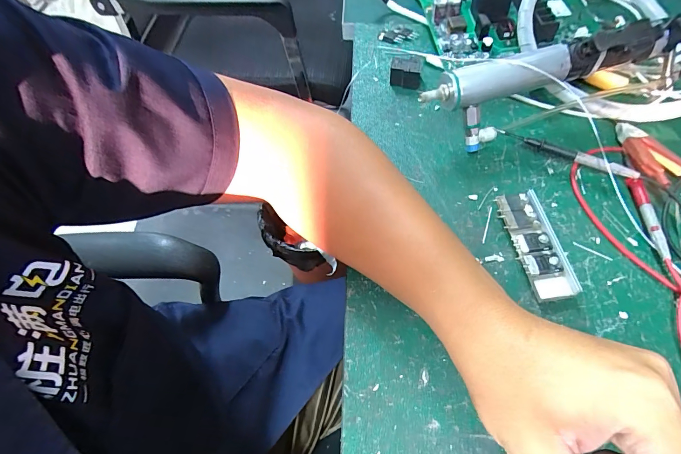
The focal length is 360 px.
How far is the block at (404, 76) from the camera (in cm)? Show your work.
Endpoints: (410, 56), (410, 91)
True span ≈ 3.7 cm
Apparent span = 91 - 56 = 35 px
Depth = focal length · true span / apparent span = 360 · 3.7 / 35 = 38.1 cm
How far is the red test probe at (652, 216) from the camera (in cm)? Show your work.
Endpoints: (633, 179), (668, 263)
True span ≈ 7.7 cm
Apparent span = √((668 - 633)² + (263 - 179)²) = 91 px
Depth = focal length · true span / apparent span = 360 · 7.7 / 91 = 30.5 cm
